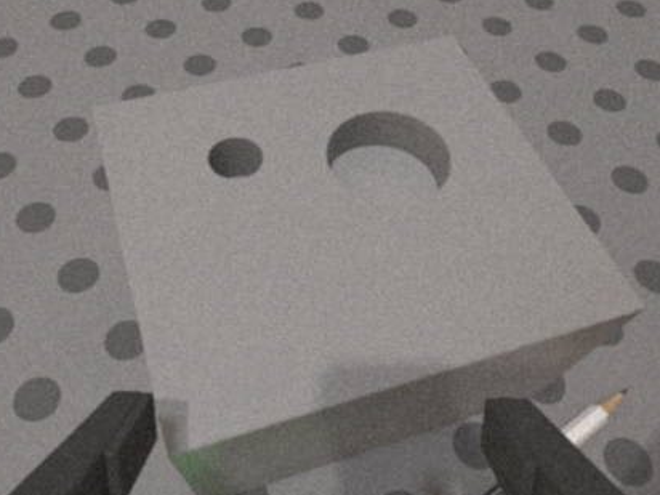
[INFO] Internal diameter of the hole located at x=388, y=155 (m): 0.04m
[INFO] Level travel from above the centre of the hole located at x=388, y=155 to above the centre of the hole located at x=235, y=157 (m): 0.05m
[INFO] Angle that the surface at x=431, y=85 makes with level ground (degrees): 0 deg
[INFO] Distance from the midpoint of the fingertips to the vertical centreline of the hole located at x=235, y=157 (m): 0.09m
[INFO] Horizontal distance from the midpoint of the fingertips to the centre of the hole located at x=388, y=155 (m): 0.09m
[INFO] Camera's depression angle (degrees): 55 deg
